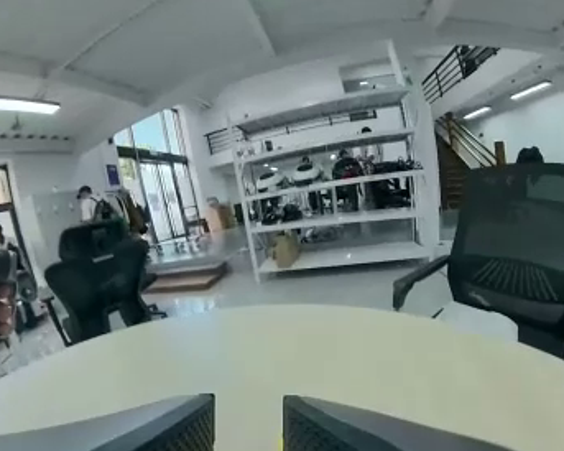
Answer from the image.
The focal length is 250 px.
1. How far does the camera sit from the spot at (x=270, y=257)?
10.5 ft.
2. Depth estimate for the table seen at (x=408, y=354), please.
0.9 ft.
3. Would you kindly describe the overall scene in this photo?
The photo shows a bright indoor workspace with a rounded table in the foreground and office chairs on either side. Behind it are a tall shelving unit, large windows, a staircase and a person standing at the left. The tips of a gripper are visible at the bottom edge.
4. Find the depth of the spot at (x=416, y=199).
9.3 ft.
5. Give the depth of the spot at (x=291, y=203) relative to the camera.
10.4 ft.
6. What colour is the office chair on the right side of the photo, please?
The office chair on the right is black.
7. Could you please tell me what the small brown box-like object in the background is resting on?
It is resting on the bottom shelf of the white shelving unit.
